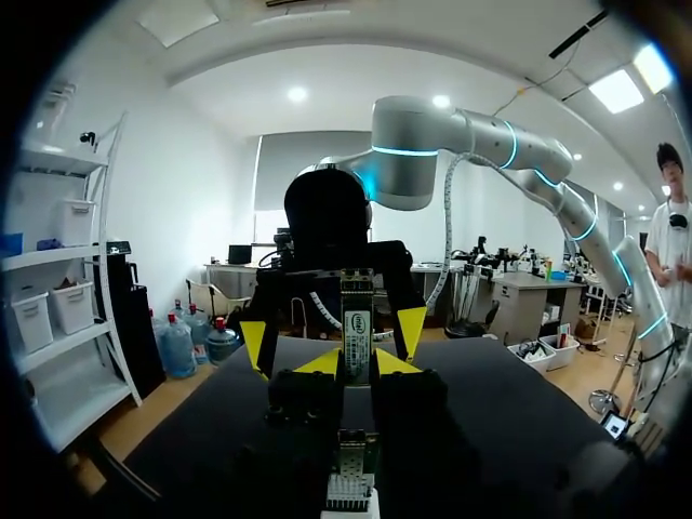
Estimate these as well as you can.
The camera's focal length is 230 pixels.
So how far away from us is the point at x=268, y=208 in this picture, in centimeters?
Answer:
Approximately 293.1 centimeters.
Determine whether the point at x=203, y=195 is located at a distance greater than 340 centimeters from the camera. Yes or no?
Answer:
No.
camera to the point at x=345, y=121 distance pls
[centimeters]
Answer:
Approximately 253.1 centimeters.
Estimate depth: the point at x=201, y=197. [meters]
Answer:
Approximately 2.120 meters.
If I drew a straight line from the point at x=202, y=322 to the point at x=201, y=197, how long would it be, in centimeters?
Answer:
Approximately 151.4 centimeters.
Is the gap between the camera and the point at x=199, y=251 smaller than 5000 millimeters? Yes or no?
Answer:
Yes.
